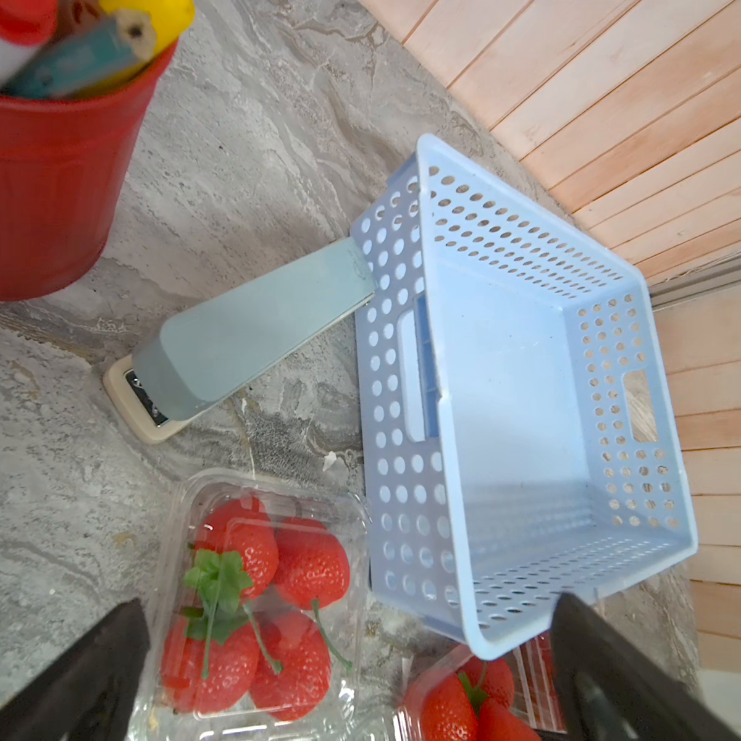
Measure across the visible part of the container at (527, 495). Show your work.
True span ≈ 25.1 cm
Opposite edges: (510, 187), (539, 634)
Span in the image = √((539 − 510)² + (634 − 187)²) = 448 px
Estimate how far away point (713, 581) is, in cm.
61.4
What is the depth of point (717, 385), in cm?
66.1
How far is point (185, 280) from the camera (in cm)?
21.8
